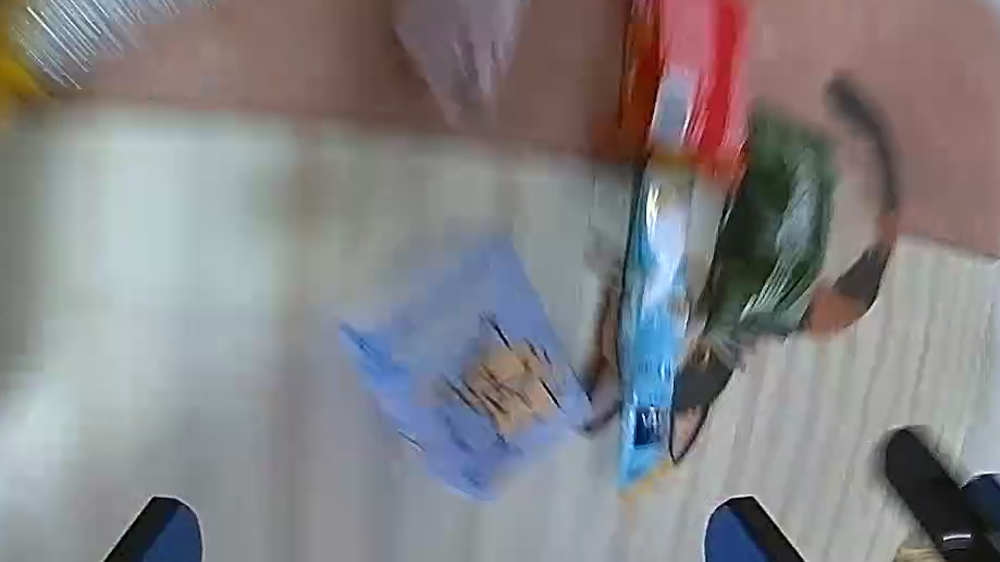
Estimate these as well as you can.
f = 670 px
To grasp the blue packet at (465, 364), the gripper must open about 7 cm.
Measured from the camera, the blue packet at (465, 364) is 25 cm away.
